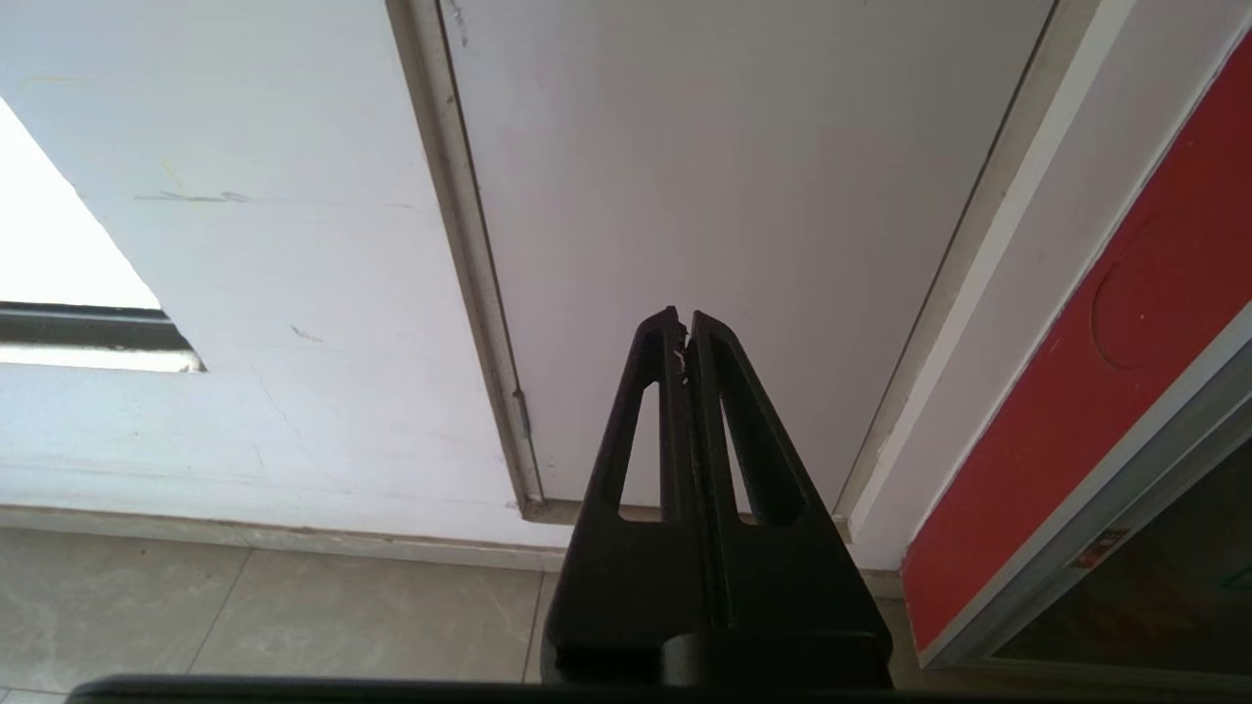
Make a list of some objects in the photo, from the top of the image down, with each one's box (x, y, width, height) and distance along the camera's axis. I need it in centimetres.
- white door: [443, 0, 607, 505]; 62.1 cm
- window: [0, 100, 203, 272]; 90.2 cm

